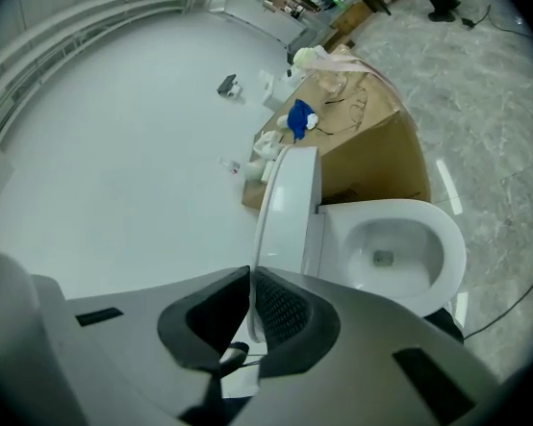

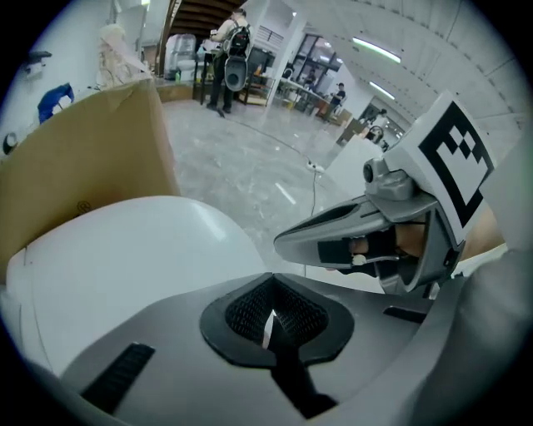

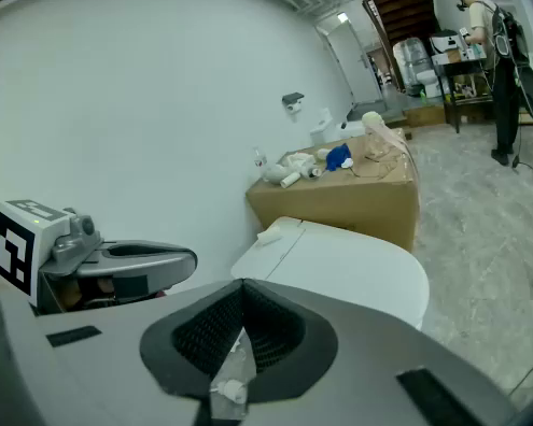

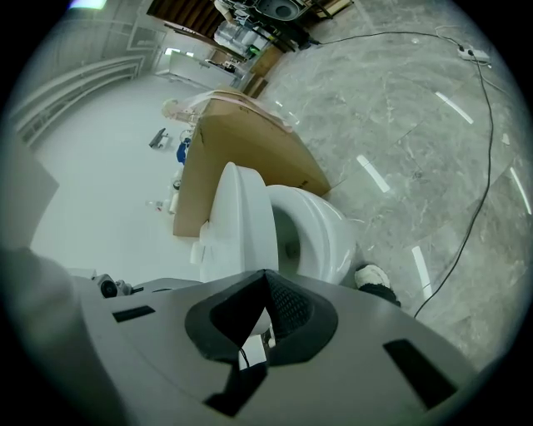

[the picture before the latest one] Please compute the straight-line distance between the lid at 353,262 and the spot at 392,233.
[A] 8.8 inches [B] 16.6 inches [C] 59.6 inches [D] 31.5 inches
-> A
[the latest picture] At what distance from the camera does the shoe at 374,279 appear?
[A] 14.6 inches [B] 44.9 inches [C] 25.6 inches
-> A
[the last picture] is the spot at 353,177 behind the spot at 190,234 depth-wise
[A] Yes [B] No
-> B
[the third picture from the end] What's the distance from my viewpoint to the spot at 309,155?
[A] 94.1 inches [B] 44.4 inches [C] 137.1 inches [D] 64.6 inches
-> D
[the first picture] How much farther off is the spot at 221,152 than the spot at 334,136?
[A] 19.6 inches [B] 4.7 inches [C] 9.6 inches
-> A
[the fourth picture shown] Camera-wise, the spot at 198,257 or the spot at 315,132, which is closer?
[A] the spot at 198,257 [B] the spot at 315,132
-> A
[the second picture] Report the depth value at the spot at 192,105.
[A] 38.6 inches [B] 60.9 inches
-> B
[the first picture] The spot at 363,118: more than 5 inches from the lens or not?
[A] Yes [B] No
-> A
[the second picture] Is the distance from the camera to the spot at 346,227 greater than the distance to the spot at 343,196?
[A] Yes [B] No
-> B
